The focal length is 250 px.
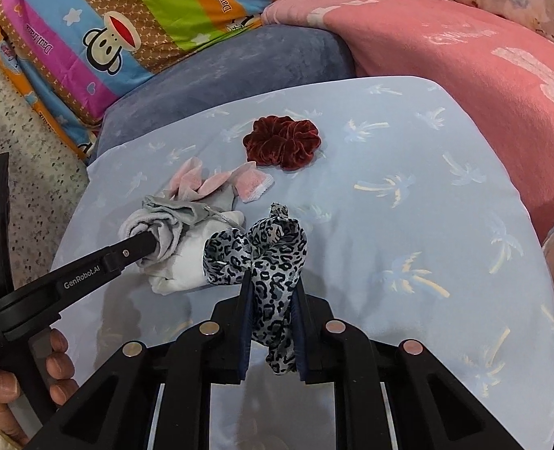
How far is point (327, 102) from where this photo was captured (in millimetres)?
300

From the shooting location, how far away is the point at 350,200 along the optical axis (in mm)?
211

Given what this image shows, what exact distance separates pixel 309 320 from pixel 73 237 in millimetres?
432

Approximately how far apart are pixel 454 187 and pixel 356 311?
0.468ft

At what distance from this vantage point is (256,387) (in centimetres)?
14.9

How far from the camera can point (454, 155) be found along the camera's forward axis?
8.00 inches

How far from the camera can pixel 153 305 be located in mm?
209

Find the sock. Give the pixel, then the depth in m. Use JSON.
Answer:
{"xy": [157, 227], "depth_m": 0.197}

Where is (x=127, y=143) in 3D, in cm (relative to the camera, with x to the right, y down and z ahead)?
(-31.7, -17.2, 44.7)

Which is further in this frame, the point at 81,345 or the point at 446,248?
the point at 81,345

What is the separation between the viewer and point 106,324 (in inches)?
8.30

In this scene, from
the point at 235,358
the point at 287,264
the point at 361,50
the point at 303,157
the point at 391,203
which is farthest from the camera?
the point at 361,50

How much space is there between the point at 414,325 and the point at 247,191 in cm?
18.6

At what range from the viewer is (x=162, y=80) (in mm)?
641

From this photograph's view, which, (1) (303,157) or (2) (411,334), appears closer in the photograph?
(2) (411,334)

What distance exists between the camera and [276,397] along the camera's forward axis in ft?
0.466

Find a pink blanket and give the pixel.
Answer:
(474, 48)

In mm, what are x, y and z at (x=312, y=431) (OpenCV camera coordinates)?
(24, 134, 122)

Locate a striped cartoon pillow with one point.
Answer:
[129, 7]

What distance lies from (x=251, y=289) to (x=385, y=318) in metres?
0.103
